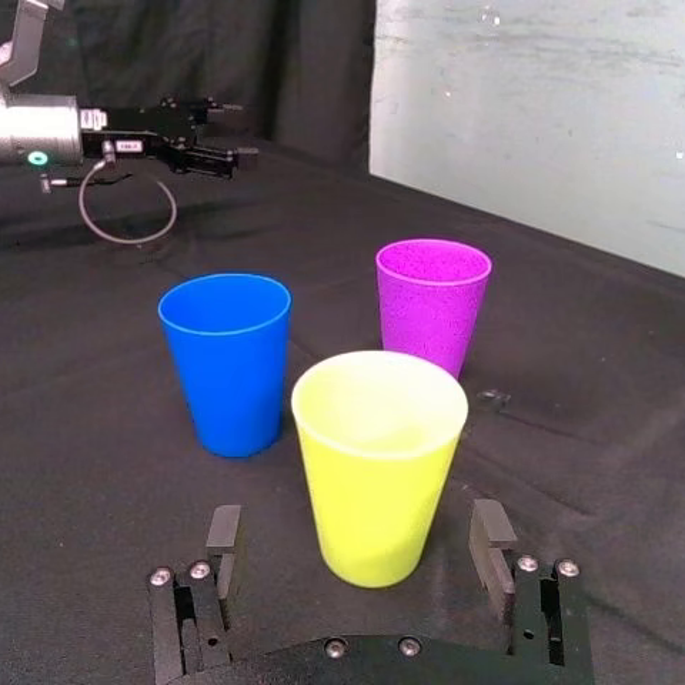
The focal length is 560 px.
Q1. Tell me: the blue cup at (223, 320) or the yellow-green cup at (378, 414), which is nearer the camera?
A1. the yellow-green cup

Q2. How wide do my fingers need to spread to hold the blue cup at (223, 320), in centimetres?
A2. 5.3 centimetres

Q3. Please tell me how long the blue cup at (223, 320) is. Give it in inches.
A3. 3.7 inches

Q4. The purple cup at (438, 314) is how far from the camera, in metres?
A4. 0.296 metres

